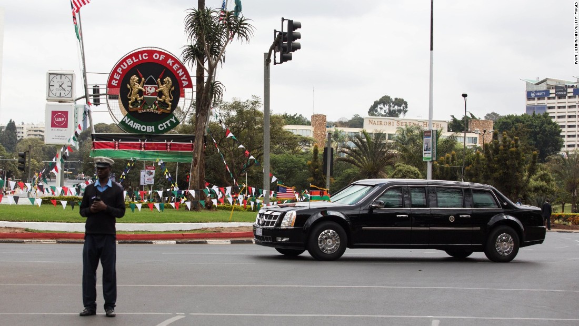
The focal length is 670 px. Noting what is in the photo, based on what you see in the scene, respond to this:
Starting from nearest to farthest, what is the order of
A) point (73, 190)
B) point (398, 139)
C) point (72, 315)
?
point (72, 315) → point (73, 190) → point (398, 139)

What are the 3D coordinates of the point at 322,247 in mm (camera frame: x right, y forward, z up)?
(650, 13328, -1675)

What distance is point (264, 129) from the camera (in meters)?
22.5

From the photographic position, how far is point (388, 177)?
160ft

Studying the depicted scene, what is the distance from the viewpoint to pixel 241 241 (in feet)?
66.8

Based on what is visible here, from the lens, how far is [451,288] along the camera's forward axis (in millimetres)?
10078

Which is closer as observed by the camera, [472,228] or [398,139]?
[472,228]

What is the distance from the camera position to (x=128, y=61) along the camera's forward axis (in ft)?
103

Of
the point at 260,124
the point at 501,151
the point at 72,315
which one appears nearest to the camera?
the point at 72,315

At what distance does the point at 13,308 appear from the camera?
25.9 ft

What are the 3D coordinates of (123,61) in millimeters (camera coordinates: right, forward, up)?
(-7718, 31438, 4736)

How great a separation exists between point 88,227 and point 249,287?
300cm

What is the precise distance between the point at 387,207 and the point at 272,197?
23028mm

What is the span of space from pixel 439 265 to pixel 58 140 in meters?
41.1

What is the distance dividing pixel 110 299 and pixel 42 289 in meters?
2.41

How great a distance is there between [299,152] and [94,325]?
225 ft

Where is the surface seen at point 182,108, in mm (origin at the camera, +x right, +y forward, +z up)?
(-5083, 32156, 2585)

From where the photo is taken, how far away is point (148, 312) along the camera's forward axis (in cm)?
779

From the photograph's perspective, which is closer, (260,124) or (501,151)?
(501,151)

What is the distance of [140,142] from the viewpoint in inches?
1246

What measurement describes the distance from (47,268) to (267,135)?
38.5ft

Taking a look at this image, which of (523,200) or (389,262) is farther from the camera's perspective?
(523,200)

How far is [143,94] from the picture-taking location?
31.6 m
